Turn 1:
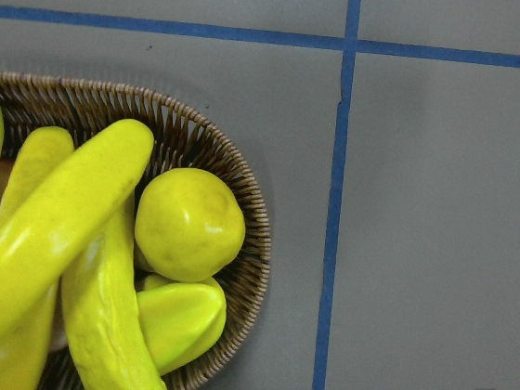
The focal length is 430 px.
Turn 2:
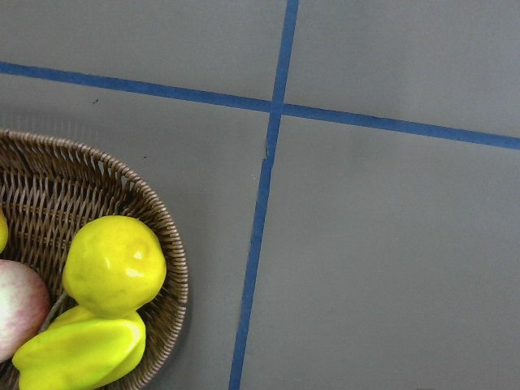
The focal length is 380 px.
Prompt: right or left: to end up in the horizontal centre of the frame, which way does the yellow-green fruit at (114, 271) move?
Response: right

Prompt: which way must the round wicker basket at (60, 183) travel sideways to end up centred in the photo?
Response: right

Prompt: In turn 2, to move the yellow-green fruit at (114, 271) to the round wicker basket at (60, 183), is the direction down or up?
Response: up

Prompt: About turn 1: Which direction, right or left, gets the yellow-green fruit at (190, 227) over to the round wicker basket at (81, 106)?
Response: left

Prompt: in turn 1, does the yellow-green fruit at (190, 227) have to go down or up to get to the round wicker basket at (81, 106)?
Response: up

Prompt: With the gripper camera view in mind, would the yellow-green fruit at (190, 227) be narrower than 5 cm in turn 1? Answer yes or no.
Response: no

